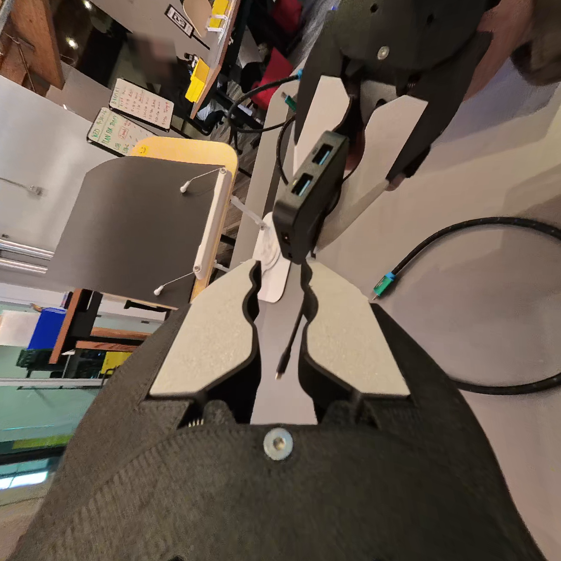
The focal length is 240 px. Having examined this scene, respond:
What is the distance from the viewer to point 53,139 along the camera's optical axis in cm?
347.9

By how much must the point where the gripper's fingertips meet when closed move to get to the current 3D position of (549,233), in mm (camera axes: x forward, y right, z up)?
(63, 235, 31)

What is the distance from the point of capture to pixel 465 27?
0.11m

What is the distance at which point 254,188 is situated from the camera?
75.2cm

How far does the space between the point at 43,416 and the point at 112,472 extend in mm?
5316

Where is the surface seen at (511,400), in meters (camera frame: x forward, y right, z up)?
(0.203, 0.199, -0.103)

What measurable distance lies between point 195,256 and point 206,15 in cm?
281.3

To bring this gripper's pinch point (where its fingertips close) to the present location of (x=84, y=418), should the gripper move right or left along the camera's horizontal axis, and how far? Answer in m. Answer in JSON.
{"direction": "left", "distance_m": 0.048}

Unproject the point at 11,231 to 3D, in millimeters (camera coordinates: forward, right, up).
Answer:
(3215, -3674, 664)

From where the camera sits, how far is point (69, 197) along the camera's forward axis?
3.58 m

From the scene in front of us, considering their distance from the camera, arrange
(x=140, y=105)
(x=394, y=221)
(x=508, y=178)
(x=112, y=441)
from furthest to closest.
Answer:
(x=140, y=105) > (x=394, y=221) > (x=508, y=178) > (x=112, y=441)

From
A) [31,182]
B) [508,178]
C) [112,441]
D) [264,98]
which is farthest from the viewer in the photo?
[31,182]

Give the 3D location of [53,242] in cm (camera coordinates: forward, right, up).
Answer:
(345.7, -334.0, 55.1)

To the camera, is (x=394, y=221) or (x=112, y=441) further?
(x=394, y=221)

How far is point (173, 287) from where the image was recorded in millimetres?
423

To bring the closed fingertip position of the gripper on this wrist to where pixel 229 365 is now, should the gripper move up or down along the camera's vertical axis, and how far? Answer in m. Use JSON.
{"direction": "down", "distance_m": 0.035}

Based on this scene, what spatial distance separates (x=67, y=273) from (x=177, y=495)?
0.62 m

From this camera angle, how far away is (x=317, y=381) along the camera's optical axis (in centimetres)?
6.9

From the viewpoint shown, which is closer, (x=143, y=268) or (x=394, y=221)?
(x=394, y=221)

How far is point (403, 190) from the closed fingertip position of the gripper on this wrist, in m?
0.29

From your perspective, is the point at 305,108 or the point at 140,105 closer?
the point at 305,108

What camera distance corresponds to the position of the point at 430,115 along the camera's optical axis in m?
0.12

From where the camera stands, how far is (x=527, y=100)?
0.25 m

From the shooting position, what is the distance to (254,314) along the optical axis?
106 millimetres

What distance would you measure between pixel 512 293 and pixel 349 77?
234 mm

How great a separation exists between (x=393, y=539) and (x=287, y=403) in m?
0.41

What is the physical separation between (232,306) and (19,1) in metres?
7.22
